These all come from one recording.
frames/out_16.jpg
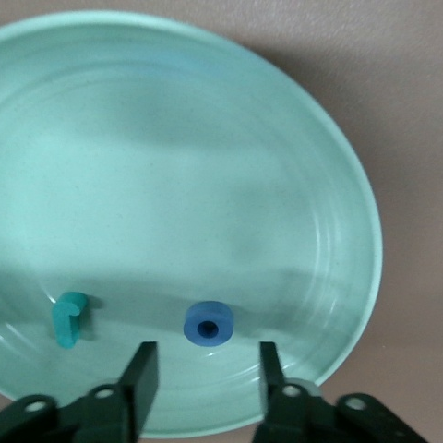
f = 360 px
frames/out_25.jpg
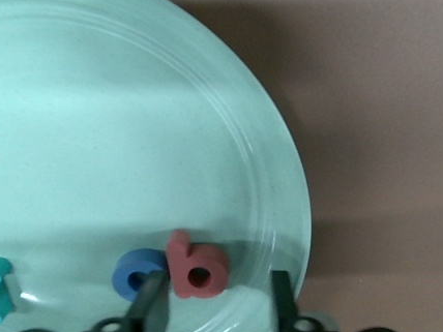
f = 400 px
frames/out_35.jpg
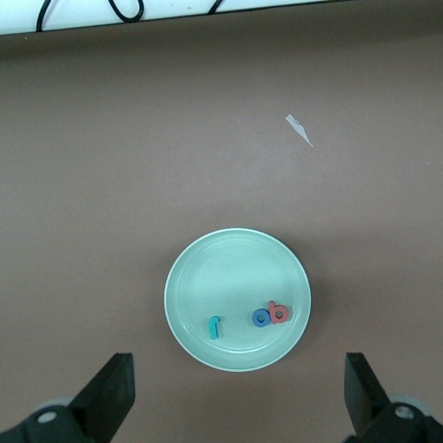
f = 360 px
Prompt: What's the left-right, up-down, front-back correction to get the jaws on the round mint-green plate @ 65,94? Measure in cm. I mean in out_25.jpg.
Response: Left: 5.7 cm, up: 8.1 cm, back: 0.5 cm

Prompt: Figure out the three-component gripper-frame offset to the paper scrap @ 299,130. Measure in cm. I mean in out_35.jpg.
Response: Right: 5.9 cm, up: 16.4 cm, forward: 33.8 cm

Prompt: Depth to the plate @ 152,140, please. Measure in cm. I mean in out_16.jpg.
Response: Approx. 14.3 cm

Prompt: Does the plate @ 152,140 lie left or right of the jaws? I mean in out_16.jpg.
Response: Left

